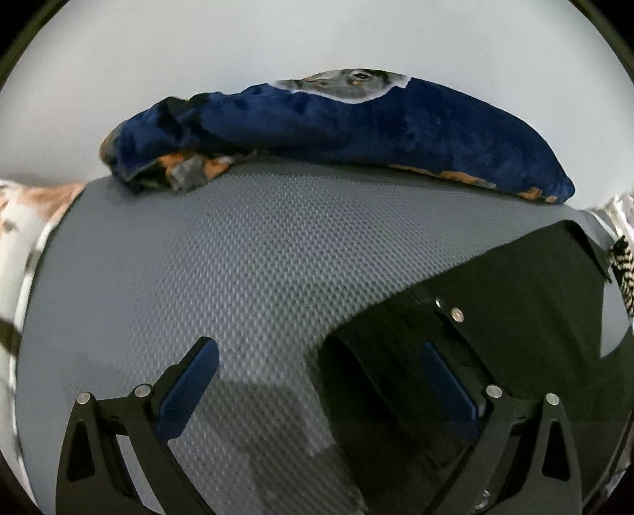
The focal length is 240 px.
Tell me by how much the point at (344, 151) is farther from the camera than the point at (405, 433). No need to be exact. Roughly 0.12m.
Tell me by how much the point at (157, 191) is farther from the camera than the point at (512, 311). No need to be exact. Roughly 0.05m.
Tell me by how much the point at (232, 109) is farther from the camera than the point at (233, 416). No need to be exact. Roughly 0.07m.
please estimate depth for the point at (345, 103)
No need to be exact. Roughly 0.20m.
how far is it the point at (344, 151) to the point at (512, 311)
No need to be exact. Roughly 0.23m.
Distance from the point at (157, 191) to the point at (233, 416)? No need to be exact. Roughly 0.24m.
Please determine how far apart the point at (345, 103) and the point at (232, 109) are. No need to be exact. Roughly 0.11m.
